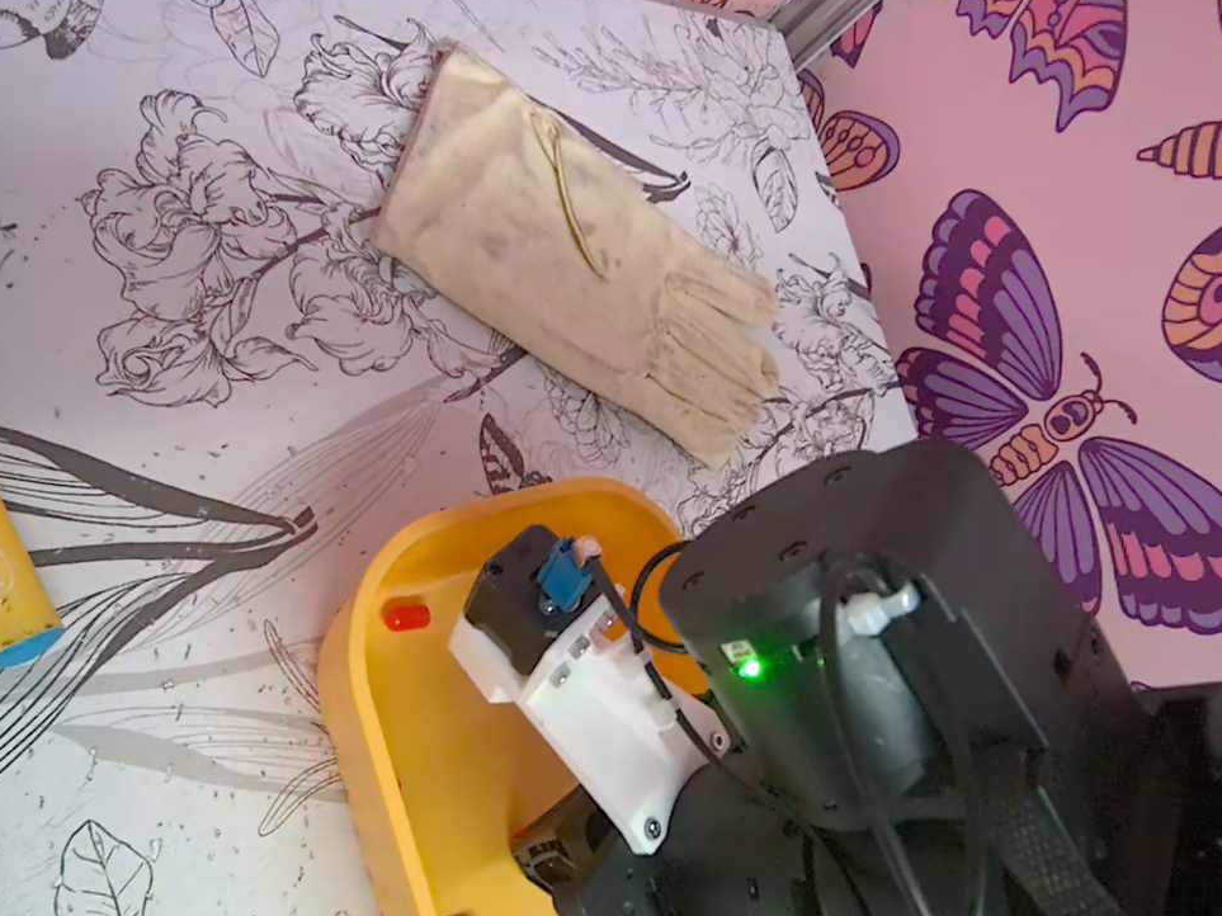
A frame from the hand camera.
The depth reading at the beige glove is 439mm.
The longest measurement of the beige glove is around 241mm.
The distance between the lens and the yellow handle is 256mm.
